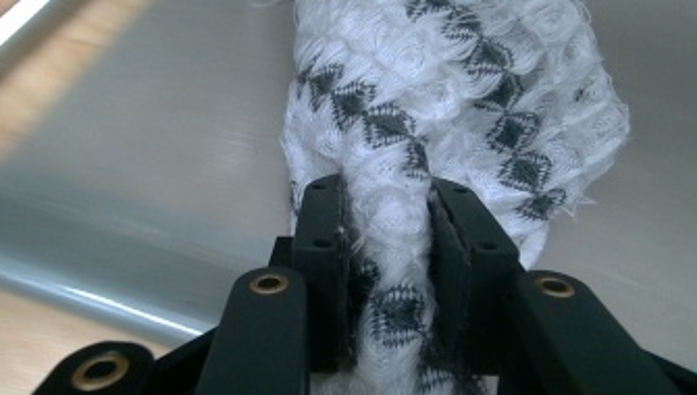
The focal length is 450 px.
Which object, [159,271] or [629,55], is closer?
[159,271]

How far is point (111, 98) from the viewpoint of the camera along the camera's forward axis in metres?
0.14

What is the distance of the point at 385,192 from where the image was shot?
0.09 meters

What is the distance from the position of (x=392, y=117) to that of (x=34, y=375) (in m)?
0.10

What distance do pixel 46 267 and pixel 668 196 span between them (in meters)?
0.18

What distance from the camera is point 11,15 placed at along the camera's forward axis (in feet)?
0.54

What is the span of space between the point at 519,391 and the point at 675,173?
4.54 inches

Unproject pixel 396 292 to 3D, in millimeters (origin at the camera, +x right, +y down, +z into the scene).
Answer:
(8, 16, 79)

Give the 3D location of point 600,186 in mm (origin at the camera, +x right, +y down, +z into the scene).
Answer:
(77, -4, 138)

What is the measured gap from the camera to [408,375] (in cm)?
7.5

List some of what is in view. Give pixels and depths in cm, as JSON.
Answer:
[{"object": "cloth", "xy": [446, 84], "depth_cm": 9.8}]

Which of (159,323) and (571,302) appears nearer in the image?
(571,302)

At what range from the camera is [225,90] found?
15.0 centimetres

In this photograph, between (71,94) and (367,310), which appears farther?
(71,94)

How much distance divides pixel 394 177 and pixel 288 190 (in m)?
0.04

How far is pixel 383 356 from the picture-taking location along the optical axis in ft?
0.25

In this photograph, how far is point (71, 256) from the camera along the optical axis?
114mm

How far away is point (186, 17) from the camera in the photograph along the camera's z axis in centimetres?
17.1
